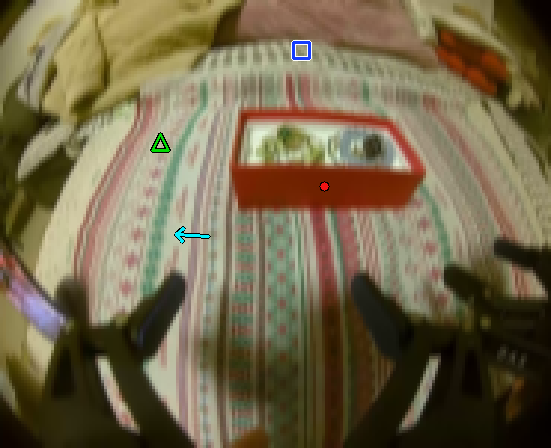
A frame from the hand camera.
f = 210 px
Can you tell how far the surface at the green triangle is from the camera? ~28.0 centimetres
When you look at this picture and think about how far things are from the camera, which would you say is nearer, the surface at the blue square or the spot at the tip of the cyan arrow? the spot at the tip of the cyan arrow
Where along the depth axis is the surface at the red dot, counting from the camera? ~17.4 centimetres
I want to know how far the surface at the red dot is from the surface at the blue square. ~40.9 centimetres
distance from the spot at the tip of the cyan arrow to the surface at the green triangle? ~17.3 centimetres
